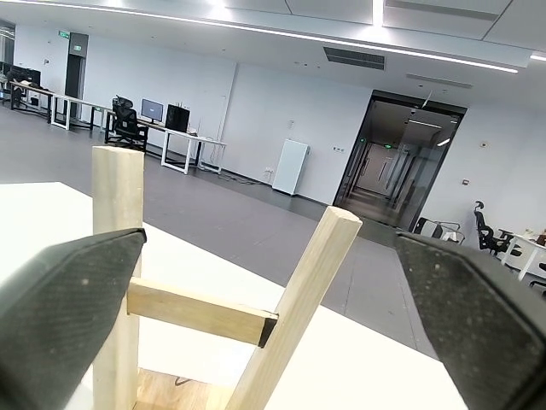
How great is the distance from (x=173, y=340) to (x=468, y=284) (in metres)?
0.339

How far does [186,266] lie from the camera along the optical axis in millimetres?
493

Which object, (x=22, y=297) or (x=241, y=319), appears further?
(x=241, y=319)

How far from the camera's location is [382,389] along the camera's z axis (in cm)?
33.7

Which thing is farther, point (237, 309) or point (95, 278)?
point (237, 309)

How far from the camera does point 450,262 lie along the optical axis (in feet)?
0.221

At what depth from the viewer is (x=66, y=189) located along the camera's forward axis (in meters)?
0.697

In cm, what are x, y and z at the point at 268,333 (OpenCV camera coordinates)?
(-0.3, 8.7, 19.7)

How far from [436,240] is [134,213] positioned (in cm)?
18.0

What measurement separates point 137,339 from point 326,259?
17.0 centimetres

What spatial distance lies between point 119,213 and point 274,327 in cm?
13.6

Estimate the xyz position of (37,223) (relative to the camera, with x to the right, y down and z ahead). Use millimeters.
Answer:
(-449, 8, 493)

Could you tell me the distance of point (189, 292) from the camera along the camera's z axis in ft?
0.638

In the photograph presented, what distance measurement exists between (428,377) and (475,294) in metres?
0.430

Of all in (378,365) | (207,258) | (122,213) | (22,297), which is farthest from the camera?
(207,258)

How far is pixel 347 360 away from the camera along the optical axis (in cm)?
37.3

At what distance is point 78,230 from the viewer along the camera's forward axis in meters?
0.511

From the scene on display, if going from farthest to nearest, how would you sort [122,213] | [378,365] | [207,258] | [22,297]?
[207,258] > [378,365] > [122,213] > [22,297]

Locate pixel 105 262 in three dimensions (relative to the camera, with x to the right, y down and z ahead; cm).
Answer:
(-4.7, 1.2, 7.3)

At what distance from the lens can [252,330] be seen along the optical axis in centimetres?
19.6

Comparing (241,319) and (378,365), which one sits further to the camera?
(378,365)

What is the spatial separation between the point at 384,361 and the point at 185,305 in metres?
0.341

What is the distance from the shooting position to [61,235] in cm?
47.4
